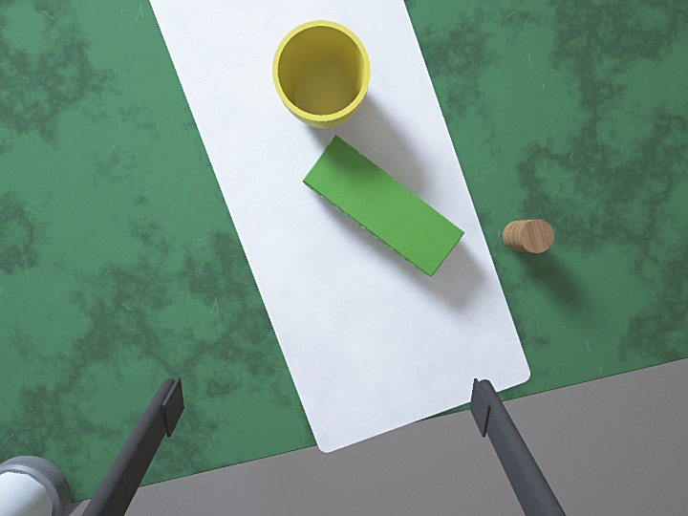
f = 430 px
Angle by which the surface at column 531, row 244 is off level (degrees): 1 deg
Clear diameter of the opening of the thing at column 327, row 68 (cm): 7.5 centimetres
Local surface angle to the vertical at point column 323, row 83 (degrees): 90 deg
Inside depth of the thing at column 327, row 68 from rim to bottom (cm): 6.1 centimetres
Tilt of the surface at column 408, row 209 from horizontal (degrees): 0 deg
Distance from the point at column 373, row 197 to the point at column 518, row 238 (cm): 14.2 centimetres
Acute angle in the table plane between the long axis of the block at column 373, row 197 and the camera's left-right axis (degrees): 37 deg
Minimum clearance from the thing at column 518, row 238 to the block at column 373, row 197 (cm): 4.9 centimetres
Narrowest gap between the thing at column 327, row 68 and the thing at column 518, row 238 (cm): 18.7 centimetres
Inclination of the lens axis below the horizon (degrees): 87 deg
